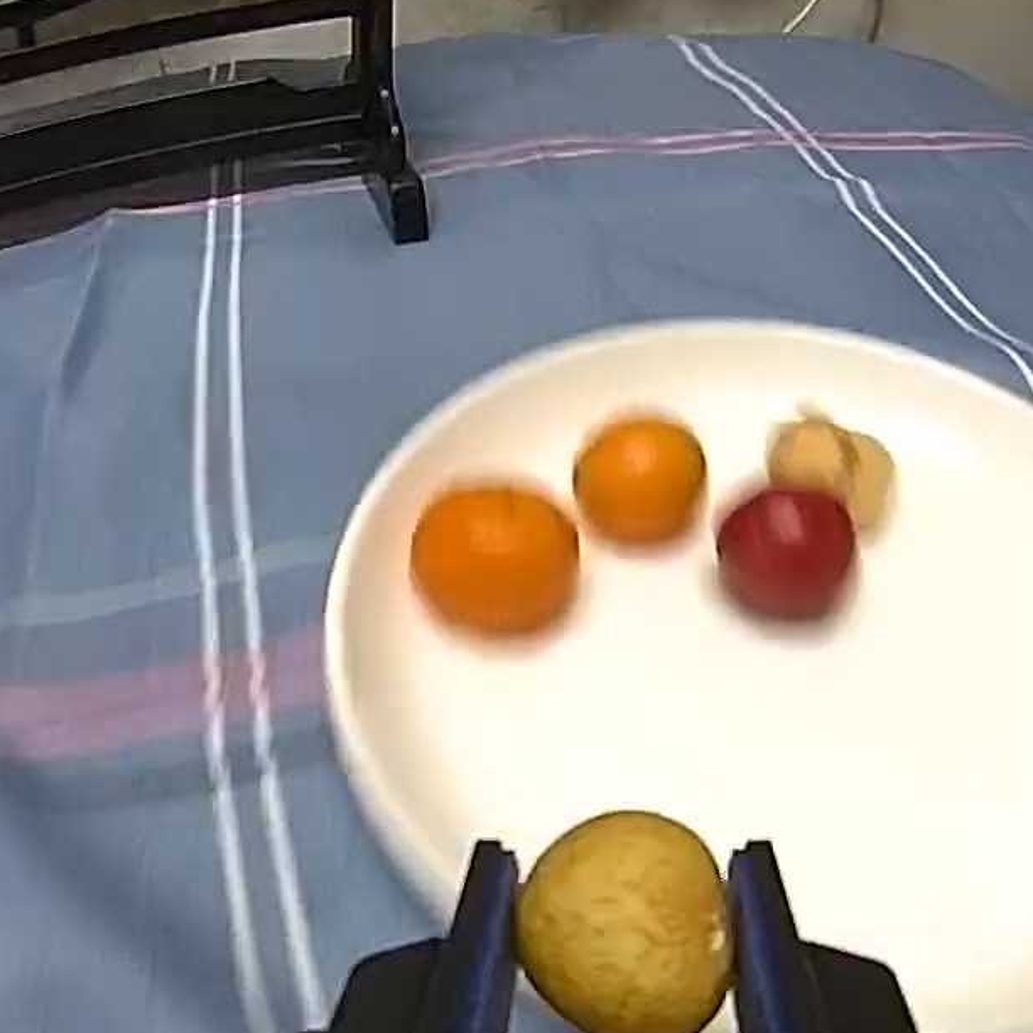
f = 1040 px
<question>After a quarter turn clockwise of the image, which of the red fruit at (782, 542) or the small yellow-green fruit at (621, 915) lies closer to the left edge?</question>
<answer>the small yellow-green fruit</answer>
<question>In the camera's image, would moving the small yellow-green fruit at (621, 915) straight to the left head it toward the red fruit at (782, 542)?</question>
<answer>no</answer>
<question>Sweeping your gaze from the left side of the picture, which of the small yellow-green fruit at (621, 915) or the red fruit at (782, 542) would you notice later?</question>
<answer>the red fruit</answer>
